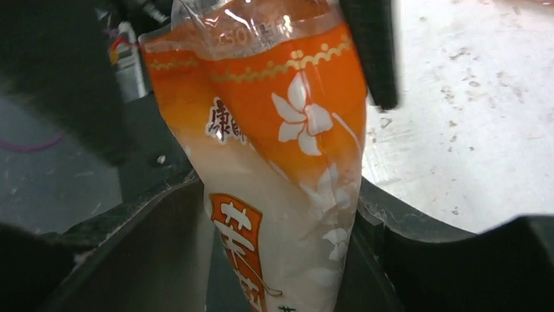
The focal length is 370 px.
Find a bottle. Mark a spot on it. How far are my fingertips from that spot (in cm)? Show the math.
Where the fingertips would meet: at (268, 159), depth: about 14.9 cm
Bottle: at (269, 40), depth: about 7.0 cm
Forward = object depth - fingertip depth = 7.0 - 14.9 = -7.9 cm
Right of the fingertips: about 0.2 cm
Down from the fingertips: about -3.3 cm
Total distance = sqrt(forward^2 + right^2 + down^2) = sqrt((-7.9)^2 + 0.2^2 + (-3.3)^2) = 8.6 cm
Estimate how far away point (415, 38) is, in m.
0.44
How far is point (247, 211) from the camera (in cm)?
8.8
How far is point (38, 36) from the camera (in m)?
0.11
